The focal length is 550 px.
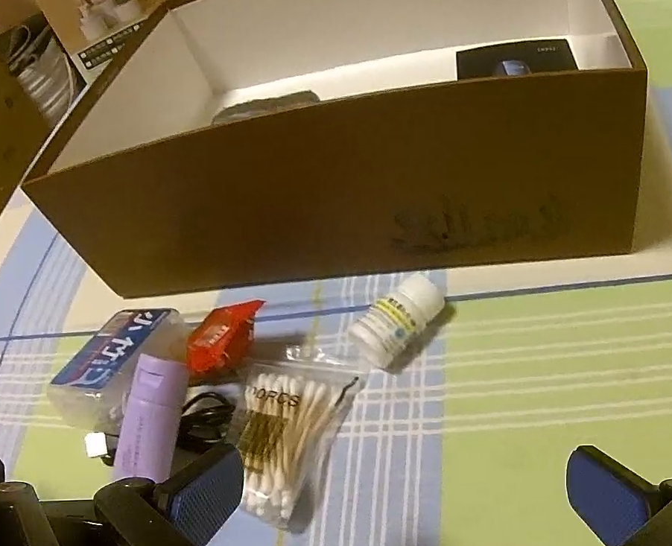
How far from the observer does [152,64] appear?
17.16 inches

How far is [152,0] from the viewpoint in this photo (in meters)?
0.51

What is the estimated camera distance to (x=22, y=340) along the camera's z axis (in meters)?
0.41

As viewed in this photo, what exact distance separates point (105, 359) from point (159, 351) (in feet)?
0.11

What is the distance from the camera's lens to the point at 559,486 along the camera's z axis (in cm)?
21.6

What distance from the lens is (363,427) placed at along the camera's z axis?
0.27m

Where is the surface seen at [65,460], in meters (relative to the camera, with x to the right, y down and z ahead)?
(-0.181, 0.117, 0.319)

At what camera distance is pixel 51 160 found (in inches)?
12.98

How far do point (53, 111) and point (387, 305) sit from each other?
1481 mm

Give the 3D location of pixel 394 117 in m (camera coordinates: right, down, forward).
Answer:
(0.024, -0.067, 0.232)

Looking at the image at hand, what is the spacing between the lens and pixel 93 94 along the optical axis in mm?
370

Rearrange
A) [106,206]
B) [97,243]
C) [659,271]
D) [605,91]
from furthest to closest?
[97,243], [106,206], [659,271], [605,91]

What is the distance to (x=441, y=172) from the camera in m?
0.25

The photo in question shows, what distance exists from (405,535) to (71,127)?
330 millimetres

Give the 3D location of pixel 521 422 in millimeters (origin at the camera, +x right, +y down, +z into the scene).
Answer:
(85, 69, 241)

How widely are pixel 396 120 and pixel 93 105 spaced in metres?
0.25

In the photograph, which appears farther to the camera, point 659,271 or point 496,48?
point 496,48

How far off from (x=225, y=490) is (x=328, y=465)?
0.508 ft

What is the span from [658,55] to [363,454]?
378 millimetres

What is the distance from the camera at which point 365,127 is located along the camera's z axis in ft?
0.78

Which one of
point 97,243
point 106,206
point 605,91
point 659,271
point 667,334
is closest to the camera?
point 605,91

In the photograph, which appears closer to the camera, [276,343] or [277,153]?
[277,153]

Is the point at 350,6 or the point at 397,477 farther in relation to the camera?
the point at 350,6
